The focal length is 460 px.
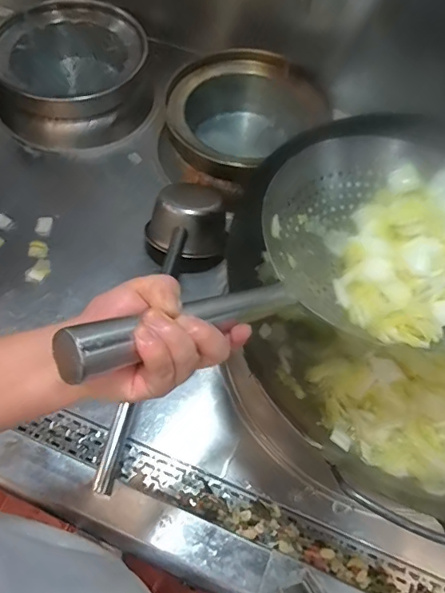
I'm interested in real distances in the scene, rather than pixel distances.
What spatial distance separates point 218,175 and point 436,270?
53.4cm

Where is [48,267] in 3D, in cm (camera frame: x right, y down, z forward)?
(-33.2, -5.4, 85.6)

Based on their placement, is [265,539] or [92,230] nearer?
[265,539]

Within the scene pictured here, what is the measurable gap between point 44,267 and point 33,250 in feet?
0.135

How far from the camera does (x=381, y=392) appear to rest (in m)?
0.580

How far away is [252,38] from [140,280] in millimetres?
1121

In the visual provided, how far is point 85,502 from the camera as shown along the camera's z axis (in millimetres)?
600

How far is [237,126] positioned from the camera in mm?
1007

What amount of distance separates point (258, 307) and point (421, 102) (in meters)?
0.813

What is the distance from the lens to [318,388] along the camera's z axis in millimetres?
581

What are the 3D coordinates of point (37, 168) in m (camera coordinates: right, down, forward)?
(-0.394, -0.272, 0.966)

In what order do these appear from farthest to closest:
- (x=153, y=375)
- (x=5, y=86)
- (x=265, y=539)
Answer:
(x=5, y=86) → (x=265, y=539) → (x=153, y=375)

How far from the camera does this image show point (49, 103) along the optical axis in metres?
0.945

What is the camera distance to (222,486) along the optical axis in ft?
2.254

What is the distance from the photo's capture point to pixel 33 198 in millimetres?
929

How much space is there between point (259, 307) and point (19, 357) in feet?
0.657

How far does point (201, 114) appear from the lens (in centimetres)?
102.0

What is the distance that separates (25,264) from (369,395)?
0.637 m

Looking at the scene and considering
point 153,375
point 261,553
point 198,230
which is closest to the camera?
point 153,375

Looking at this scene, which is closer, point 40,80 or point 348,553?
point 348,553

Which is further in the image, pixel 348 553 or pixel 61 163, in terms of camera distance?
pixel 61 163

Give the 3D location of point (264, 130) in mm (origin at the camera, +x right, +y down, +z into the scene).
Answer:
(82, -330, 940)

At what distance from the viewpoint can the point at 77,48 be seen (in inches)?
38.83
